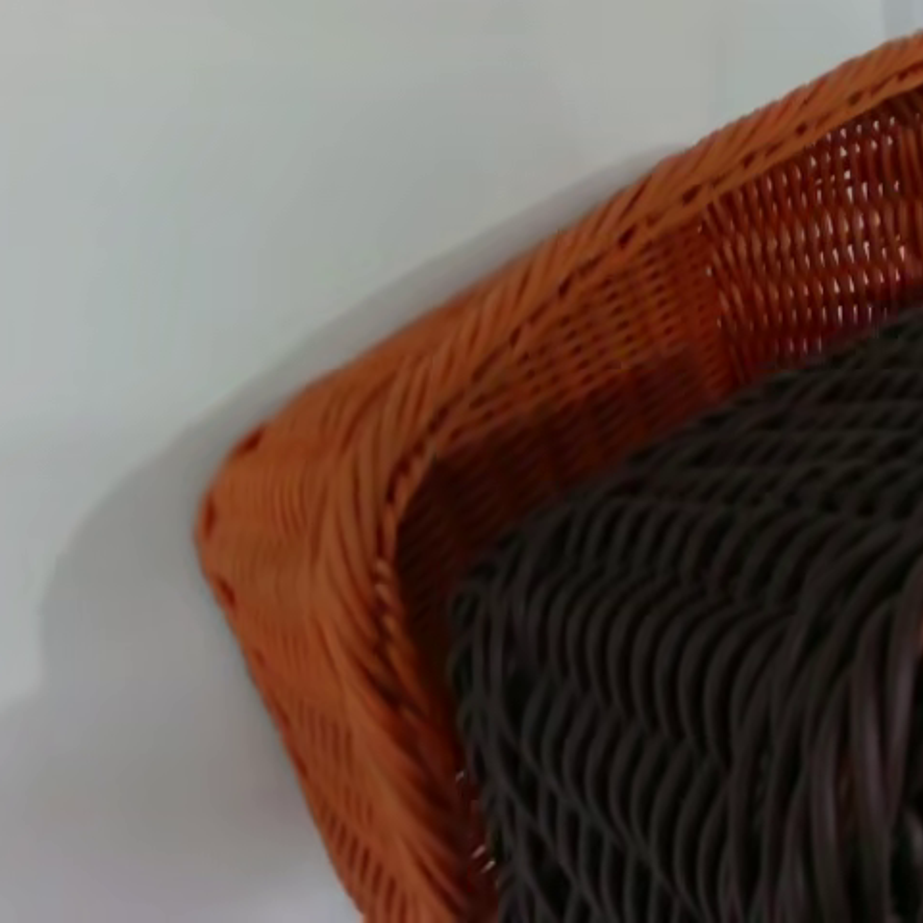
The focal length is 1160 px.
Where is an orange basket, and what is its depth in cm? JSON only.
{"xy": [589, 366], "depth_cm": 38.1}
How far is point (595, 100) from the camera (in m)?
0.374
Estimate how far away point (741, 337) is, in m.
0.432
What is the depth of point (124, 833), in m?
0.289
